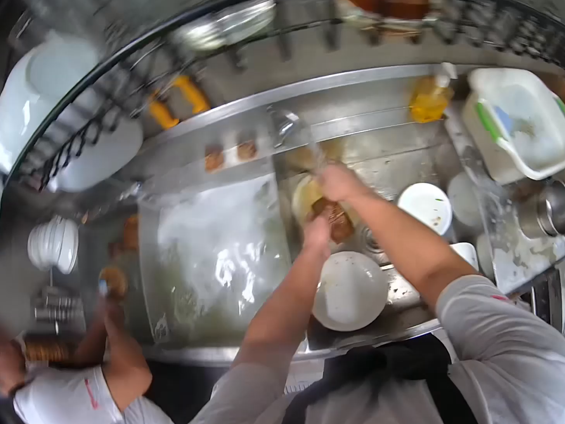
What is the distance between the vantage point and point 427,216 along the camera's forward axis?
674 millimetres

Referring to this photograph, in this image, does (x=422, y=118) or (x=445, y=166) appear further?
(x=445, y=166)

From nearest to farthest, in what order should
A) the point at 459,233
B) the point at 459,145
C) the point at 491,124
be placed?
the point at 491,124
the point at 459,145
the point at 459,233

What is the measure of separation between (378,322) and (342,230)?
275 mm

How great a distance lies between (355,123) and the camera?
63.6cm

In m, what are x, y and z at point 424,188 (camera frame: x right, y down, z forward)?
(0.466, -0.076, 0.689)

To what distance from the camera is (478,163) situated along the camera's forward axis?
497 millimetres

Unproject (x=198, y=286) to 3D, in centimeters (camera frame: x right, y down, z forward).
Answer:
(-29.7, 25.6, 76.8)

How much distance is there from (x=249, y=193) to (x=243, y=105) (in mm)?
304

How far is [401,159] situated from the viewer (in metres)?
0.753

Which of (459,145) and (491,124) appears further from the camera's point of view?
(459,145)

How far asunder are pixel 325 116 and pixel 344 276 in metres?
0.455

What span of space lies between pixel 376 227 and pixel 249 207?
1.515 ft

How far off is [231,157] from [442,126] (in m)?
0.658

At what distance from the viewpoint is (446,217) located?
649mm

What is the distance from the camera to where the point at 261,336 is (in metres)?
0.354

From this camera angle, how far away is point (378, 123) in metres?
0.642

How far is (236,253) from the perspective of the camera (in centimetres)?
76.5

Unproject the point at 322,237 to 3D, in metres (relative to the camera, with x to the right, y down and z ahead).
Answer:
(0.084, 0.055, 0.496)

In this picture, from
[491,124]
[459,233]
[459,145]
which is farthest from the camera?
[459,233]

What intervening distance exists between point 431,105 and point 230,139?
581 millimetres

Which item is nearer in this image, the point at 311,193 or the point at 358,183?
the point at 358,183

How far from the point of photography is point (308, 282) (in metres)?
0.444
